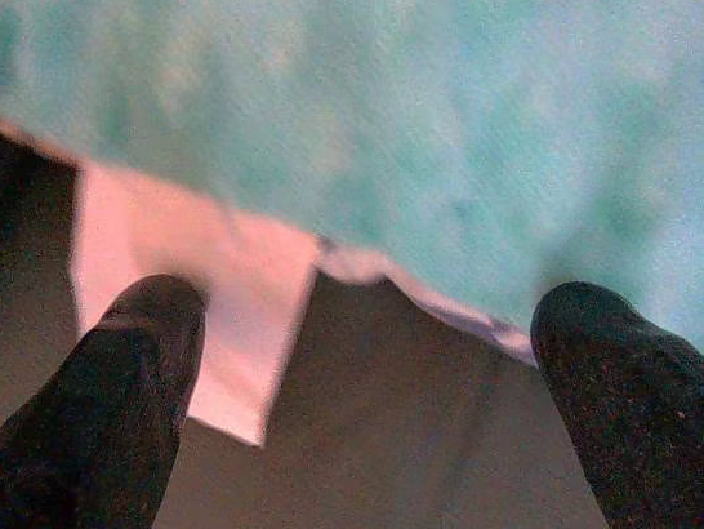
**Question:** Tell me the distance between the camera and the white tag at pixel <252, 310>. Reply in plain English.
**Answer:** The distance between the camera and the white tag at pixel <252, 310> comes out to 10.6 cm.

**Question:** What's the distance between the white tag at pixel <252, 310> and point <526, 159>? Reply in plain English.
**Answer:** Point <526, 159> lies at a distance from the white tag at pixel <252, 310> of about 5.9 cm.

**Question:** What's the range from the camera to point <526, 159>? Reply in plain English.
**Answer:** Looking through the camera, point <526, 159> is about 8.9 cm away.

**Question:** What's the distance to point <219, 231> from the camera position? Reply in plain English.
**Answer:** Point <219, 231> is at a depth of 9.9 cm.

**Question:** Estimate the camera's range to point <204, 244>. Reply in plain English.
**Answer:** By my estimate, point <204, 244> is 9.9 cm from the camera.

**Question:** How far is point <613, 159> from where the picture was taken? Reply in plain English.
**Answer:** The z-distance from the camera to point <613, 159> is 9.2 cm.

